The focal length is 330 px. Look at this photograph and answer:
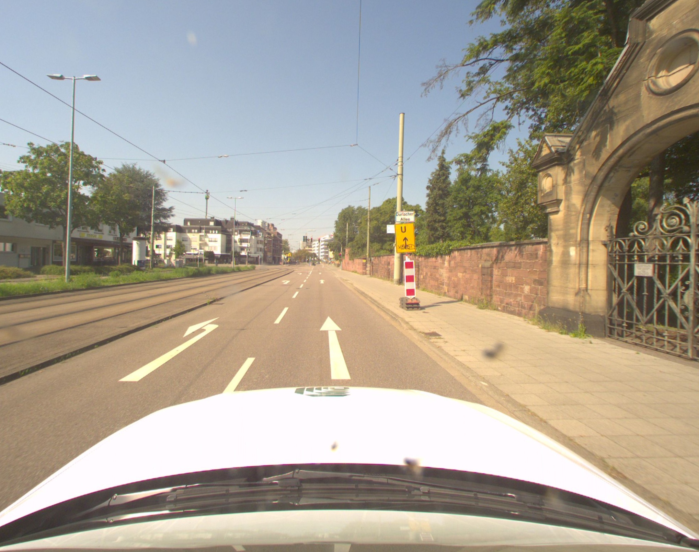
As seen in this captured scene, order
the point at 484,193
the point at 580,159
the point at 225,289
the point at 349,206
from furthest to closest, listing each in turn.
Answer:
the point at 349,206 → the point at 484,193 → the point at 225,289 → the point at 580,159

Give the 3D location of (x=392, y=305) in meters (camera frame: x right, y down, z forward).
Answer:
(1.34, 0.92, 10.92)

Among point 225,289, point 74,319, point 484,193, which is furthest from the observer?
point 484,193

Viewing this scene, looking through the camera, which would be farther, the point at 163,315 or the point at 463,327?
the point at 163,315

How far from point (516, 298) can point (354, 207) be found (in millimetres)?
67019

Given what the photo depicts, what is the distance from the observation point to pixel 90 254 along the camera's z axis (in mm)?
40948

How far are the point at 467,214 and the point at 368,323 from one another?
50256mm

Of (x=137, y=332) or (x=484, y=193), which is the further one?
(x=484, y=193)

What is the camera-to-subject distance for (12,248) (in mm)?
29789

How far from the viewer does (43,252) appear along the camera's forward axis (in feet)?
111

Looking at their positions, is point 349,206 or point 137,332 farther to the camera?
point 349,206

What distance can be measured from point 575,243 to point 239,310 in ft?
29.0

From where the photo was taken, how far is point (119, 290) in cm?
1534

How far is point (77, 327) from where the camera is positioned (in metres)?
6.96

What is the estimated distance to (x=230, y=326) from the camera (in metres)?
7.69

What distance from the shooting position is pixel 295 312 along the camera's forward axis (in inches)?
395

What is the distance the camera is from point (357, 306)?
37.2ft

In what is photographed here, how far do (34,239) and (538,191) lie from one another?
1712 inches

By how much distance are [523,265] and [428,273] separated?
24.1 feet

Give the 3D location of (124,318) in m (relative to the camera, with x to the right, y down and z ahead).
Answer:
(-5.84, 1.10, 8.16)

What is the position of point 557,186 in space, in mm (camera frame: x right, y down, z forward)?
(4294, -1860, 7327)

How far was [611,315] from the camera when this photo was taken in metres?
6.79

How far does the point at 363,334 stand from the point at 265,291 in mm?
11742
